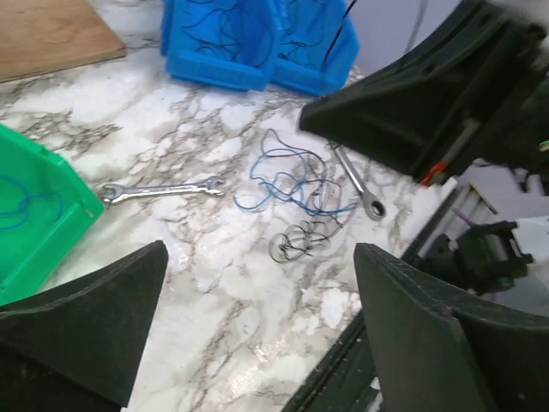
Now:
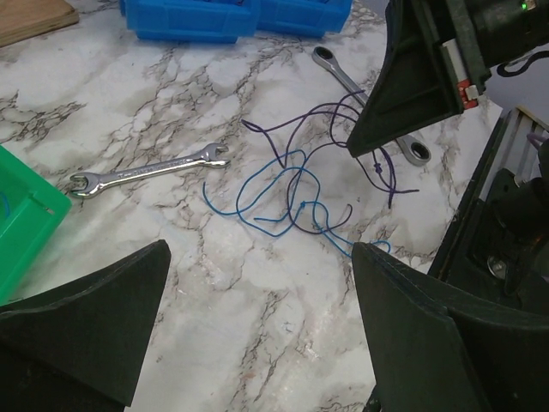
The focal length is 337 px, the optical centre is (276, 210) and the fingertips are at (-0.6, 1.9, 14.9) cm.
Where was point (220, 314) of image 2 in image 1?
[197, 311]
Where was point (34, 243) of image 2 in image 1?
[76, 236]
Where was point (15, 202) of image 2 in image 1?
[67, 203]
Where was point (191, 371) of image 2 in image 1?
[169, 348]
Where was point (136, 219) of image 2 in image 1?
[147, 227]
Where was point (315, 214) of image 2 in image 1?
[283, 245]
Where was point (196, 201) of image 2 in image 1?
[194, 220]
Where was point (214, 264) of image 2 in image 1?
[199, 272]
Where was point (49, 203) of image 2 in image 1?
[91, 208]
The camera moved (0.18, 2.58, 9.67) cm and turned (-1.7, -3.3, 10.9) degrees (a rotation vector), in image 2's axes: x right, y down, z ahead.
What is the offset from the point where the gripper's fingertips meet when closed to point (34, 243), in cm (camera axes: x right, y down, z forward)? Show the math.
In image 1: (76, 236)
Lens distortion: small
With the camera's turn undone = (76, 236) rotated by (1.7, 3.3, -10.9) degrees = (109, 260)
Shift in x = 109 − 34 = 75 px
Pixels from centre = 109 − 276 = -167 px
Depth = (focal length × move right − pixels from centre × move ahead) / shift = (337 × 0.18 − (-167) × 9.67) / 75 = (60.66 − (-1614.89)) / 75 = 1675.55 / 75 = 22.3 cm
Right of the camera ≈ -16.2 cm
Down from the camera ≈ 2.2 cm
From the fingertips = (right, down, depth) − fingertips = (-16.2, 2.2, 22.3) − (-0.6, 1.9, 14.9) = (-15.6, 0.3, 7.4) cm
Would closing now pinch that exact spot? no
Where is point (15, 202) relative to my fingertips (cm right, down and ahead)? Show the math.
In image 1: (67, 203)
Lens distortion: small
With the camera's turn undone = (67, 203) rotated by (1.7, 3.3, -10.9) degrees = (94, 230)
Shift in x = 94 − 15 = 79 px
Pixels from centre = 94 − 276 = -182 px
Depth = (focal length × move right − pixels from centre × move ahead) / shift = (337 × 0.18 − (-182) × 9.67) / 79 = (60.66 − (-1759.94)) / 79 = 1820.6 / 79 = 23.0 cm
Right of the camera ≈ -18.1 cm
Down from the camera ≈ -0.5 cm
From the fingertips = (right, down, depth) − fingertips = (-18.1, -0.5, 23.0) − (-0.6, 1.9, 14.9) = (-17.5, -2.4, 8.1) cm
Would closing now pinch that exact spot? no
